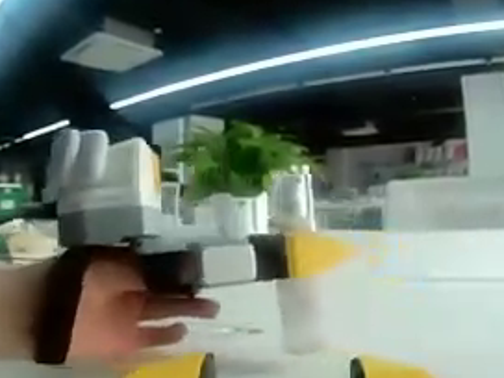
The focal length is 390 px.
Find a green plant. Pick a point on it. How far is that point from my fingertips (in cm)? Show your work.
Where the fingertips would meet: pixel (328, 330), depth: about 12.8 cm
Green plant: pixel (232, 160), depth: about 93.1 cm
Ahead = object depth - fingertip depth = 93.1 - 12.8 = 80.3 cm
Right of the fingertips: about -16.4 cm
Down from the fingertips: about -7.9 cm
Distance = sqrt(ahead^2 + right^2 + down^2) = sqrt(80.3^2 + (-16.4)^2 + (-7.9)^2) = 82.3 cm
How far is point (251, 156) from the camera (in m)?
0.941
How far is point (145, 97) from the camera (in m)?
4.860
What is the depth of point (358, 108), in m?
5.166
